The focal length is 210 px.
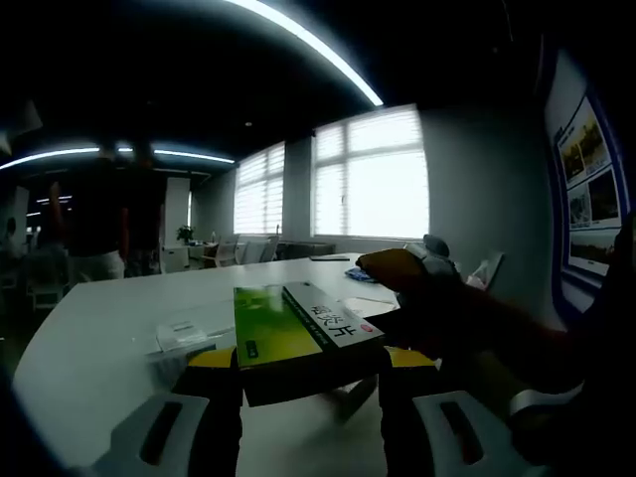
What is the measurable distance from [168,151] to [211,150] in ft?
3.546

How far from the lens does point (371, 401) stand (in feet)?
0.699

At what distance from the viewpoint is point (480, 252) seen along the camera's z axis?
1776mm

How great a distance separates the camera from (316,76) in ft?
6.701

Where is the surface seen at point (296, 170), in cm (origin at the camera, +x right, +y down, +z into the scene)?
(-31.3, -140.2, 343.4)

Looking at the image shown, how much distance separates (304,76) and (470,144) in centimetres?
224.2

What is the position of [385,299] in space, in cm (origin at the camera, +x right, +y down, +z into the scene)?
(23.3, 15.9, 65.9)

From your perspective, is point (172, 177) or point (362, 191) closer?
point (362, 191)

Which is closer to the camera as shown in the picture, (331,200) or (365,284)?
(365,284)

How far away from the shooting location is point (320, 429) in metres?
0.170

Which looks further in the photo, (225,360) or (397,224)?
(397,224)

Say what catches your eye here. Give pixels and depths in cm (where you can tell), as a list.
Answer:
- white worktop [109,328]
- green medicine box [298,337]: 10.2 cm

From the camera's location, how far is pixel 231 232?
4.889 meters

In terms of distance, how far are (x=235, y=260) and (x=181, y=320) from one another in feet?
8.873

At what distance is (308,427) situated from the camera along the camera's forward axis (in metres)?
0.173

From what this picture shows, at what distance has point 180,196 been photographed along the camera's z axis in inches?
205.31

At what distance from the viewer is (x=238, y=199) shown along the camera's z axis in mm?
4757

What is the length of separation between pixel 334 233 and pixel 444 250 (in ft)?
9.347
